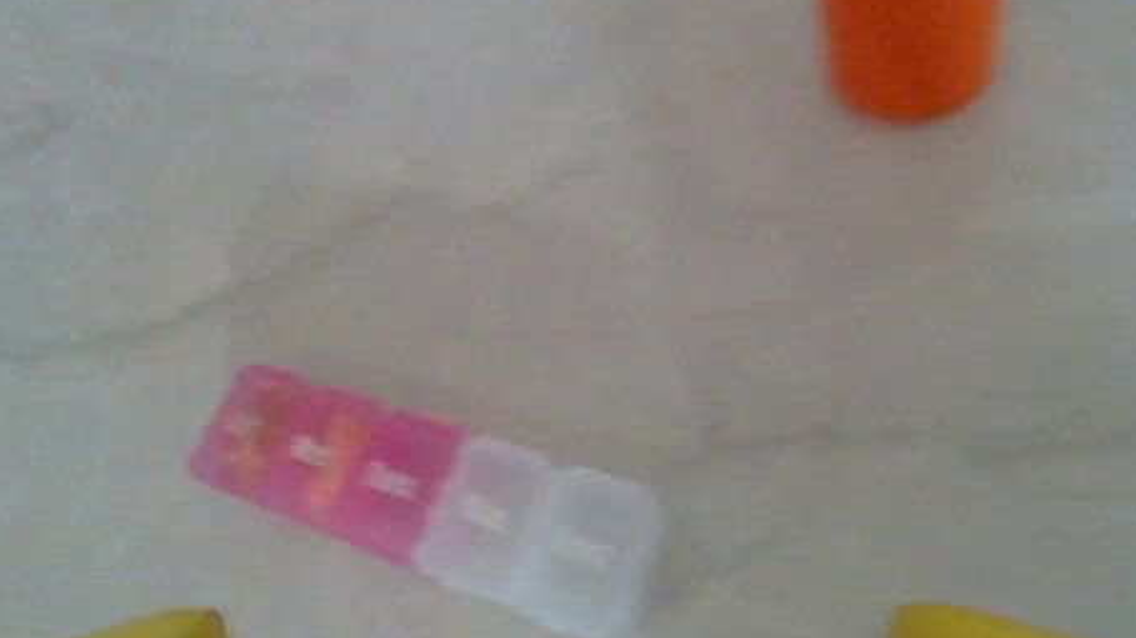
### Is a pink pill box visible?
Yes

